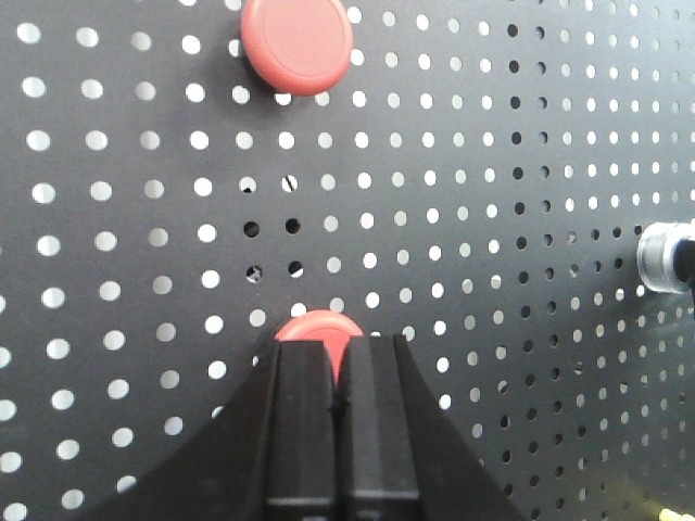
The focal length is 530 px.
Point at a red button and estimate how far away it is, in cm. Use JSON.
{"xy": [298, 40], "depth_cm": 16.6}
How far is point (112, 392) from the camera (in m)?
0.168
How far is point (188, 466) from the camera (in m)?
0.071
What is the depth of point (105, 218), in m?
0.167
